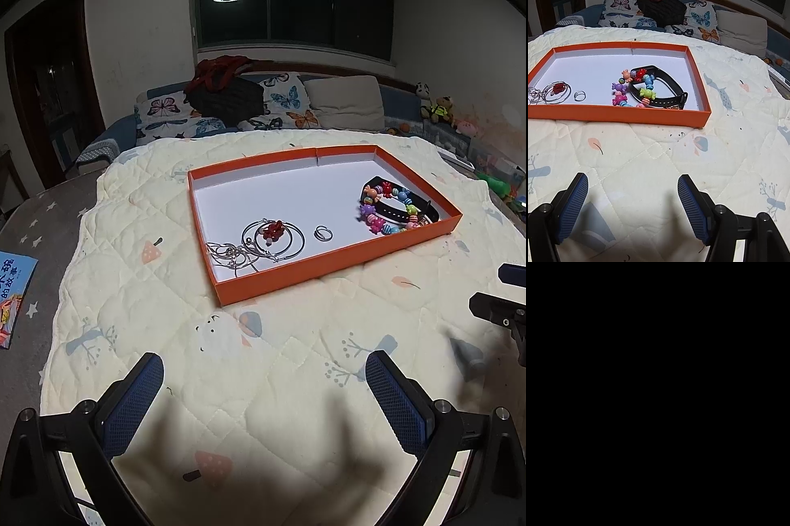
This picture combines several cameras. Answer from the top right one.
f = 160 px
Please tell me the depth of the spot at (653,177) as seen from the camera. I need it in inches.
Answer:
6.5 in
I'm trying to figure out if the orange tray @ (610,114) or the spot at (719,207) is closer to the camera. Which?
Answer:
The spot at (719,207)
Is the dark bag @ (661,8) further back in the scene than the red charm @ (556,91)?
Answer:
Yes
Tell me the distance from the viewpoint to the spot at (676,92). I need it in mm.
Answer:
236 mm
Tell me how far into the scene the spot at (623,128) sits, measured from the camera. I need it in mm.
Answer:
197 mm
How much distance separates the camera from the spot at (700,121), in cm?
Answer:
20.0 cm
